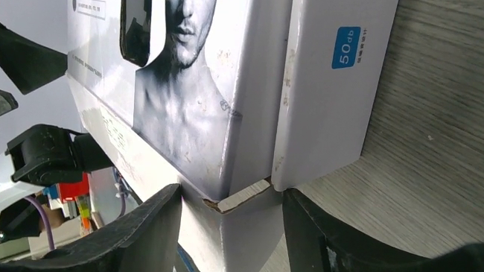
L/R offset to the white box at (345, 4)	4 cm right
